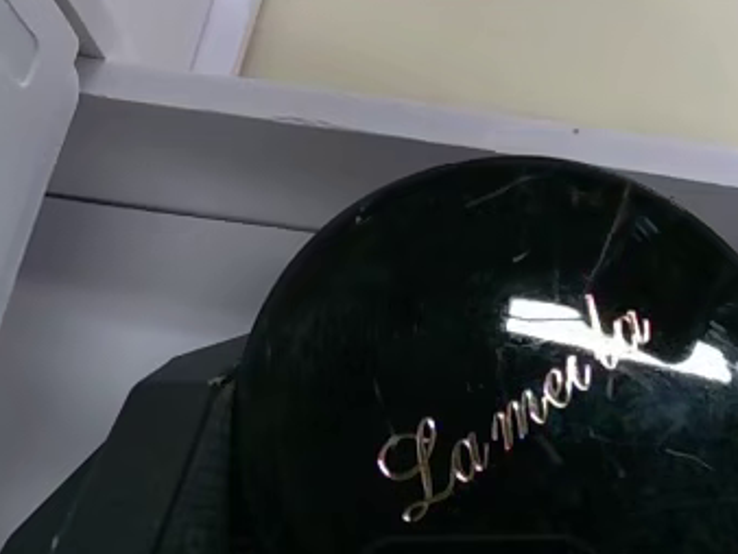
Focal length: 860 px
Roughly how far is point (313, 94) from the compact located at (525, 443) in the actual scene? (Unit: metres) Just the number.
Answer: 0.048
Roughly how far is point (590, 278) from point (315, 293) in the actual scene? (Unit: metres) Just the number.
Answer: 0.024
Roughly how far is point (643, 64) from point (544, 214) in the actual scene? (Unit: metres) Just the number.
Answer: 0.093
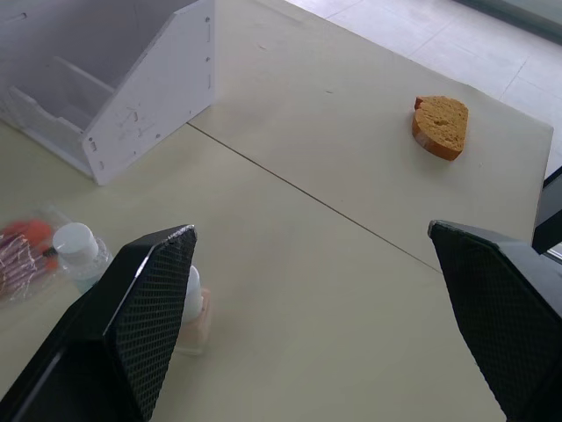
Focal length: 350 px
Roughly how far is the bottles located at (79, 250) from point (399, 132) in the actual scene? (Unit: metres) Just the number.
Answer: 0.424
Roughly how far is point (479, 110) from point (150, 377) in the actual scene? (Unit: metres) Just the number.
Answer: 0.627
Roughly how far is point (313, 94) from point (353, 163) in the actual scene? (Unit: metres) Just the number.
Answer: 0.136
